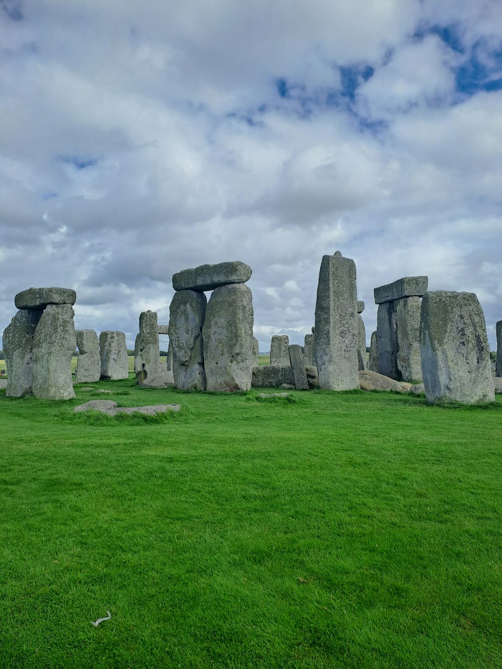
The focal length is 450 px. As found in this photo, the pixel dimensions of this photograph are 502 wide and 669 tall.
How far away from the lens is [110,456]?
200 inches

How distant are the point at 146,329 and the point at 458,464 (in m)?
15.9

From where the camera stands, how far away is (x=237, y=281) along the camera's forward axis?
1324 centimetres

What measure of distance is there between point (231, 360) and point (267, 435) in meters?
6.78

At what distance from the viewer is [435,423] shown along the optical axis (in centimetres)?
733

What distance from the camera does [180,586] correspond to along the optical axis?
2580mm

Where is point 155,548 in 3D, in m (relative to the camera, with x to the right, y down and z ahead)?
(-0.65, 1.45, 3.03)

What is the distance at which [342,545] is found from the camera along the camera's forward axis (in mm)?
3033

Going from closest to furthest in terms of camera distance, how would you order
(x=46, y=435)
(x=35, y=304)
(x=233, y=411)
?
1. (x=46, y=435)
2. (x=233, y=411)
3. (x=35, y=304)

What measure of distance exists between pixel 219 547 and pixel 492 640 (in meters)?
1.63

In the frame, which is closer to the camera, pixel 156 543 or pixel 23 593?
pixel 23 593

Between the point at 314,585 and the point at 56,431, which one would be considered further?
the point at 56,431

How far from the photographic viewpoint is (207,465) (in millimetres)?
4730

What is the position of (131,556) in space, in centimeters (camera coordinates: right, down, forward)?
(-78, 145, 291)

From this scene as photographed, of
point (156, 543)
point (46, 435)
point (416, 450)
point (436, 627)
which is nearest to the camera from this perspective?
point (436, 627)

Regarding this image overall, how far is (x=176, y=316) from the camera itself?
48.4 ft

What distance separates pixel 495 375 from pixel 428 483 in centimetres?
1474

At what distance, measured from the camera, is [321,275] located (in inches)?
532

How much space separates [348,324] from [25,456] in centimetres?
1009

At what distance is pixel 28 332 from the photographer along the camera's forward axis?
39.6 feet

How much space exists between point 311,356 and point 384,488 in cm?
1882

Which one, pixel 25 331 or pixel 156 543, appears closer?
pixel 156 543

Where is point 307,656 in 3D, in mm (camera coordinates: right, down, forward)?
(261, 1487, 2062)
